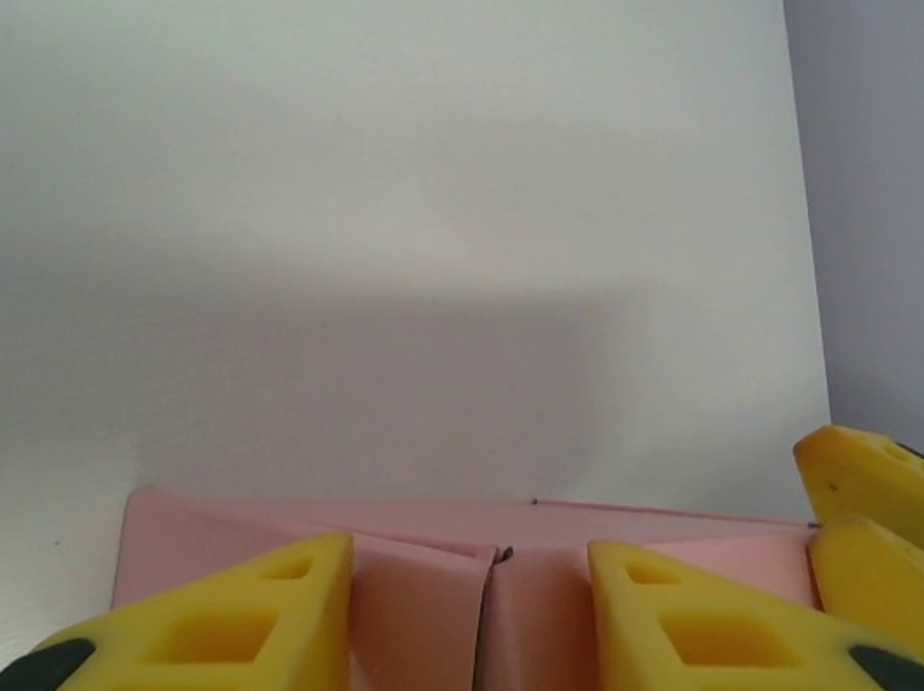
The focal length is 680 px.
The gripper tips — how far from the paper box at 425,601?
~0.013 m
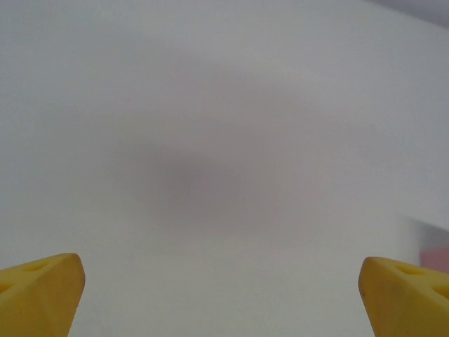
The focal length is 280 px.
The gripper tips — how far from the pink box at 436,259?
~0.258 m
